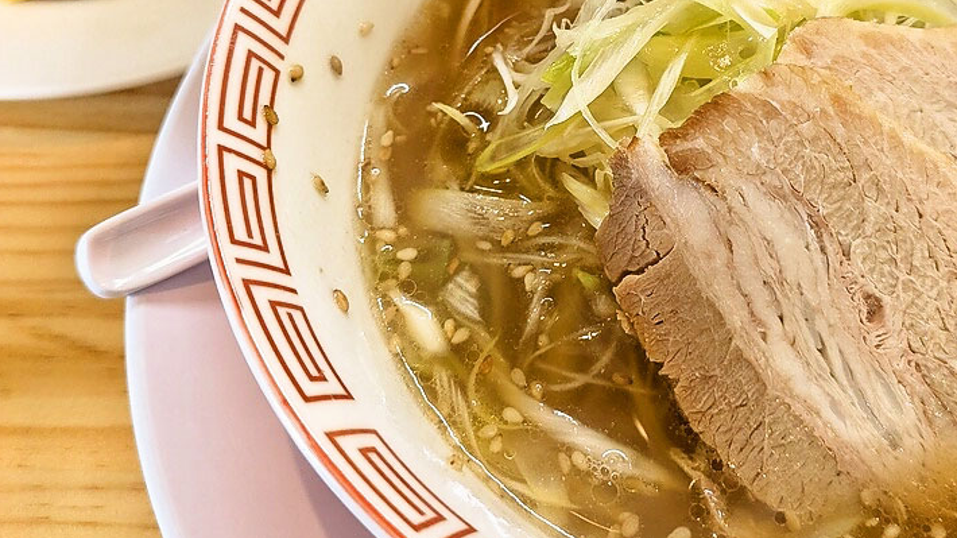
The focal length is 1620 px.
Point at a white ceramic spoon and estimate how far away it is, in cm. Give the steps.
Pixel: (142, 244)
Endpoints: (78, 277), (200, 215)
Size in pixels = √((200 − 78)² + (277 − 215)²) = 137 px
Actual size ≈ 2.3 cm
Distance from the camera = focal length × actual size ÷ size in pixels = 1620 × 2.3 ÷ 137 = 27.2 cm
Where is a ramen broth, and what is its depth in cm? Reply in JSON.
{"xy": [612, 409], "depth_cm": 27.4}
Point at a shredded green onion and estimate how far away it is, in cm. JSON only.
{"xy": [712, 19], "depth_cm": 30.0}
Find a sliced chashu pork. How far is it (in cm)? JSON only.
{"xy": [841, 298], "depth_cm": 26.0}
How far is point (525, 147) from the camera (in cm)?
29.8
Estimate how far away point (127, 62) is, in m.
0.329
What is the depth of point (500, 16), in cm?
31.9
